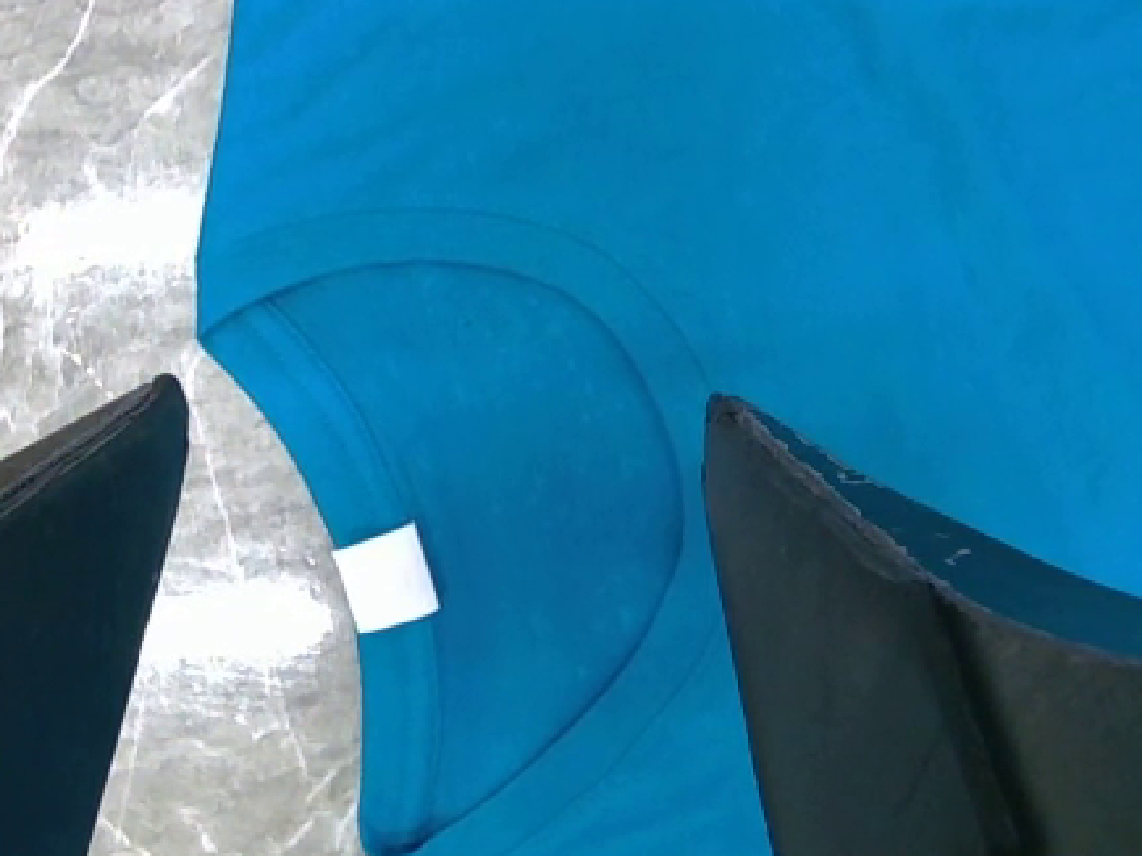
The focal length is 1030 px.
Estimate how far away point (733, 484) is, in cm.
13.4
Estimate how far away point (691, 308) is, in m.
0.296
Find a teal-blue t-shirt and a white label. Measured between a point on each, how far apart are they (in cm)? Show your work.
Teal-blue t-shirt: at (820, 43), depth: about 29.9 cm
White label: at (384, 573), depth: about 28.2 cm
Difference in the image plane: about 19.5 cm
Depth difference = 29.9 - 28.2 = 1.7 cm
Distance = sqrt(difference in the image plane^2 + depth difference^2) = sqrt(19.5^2 + 1.7^2) = 19.6 cm
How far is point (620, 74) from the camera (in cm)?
29.6
